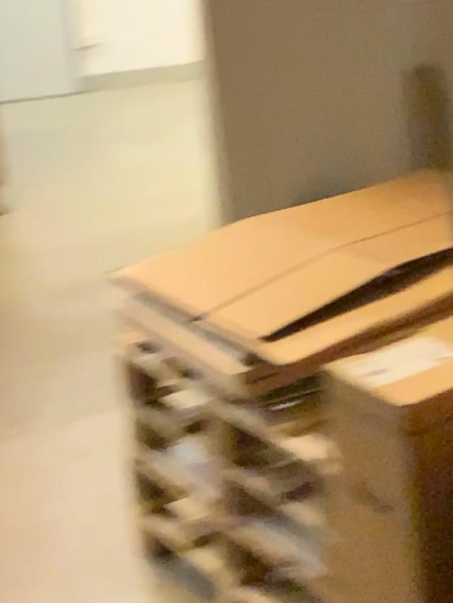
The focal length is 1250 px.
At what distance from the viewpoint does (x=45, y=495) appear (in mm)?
3176

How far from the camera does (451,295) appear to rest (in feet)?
7.95

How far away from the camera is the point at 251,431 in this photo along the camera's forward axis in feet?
8.47

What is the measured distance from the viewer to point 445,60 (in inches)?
134

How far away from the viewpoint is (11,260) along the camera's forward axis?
4.74 m

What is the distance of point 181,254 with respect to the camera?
8.97ft

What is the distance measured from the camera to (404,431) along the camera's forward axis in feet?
6.20

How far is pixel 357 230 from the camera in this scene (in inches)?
107

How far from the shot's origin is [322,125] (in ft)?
11.3
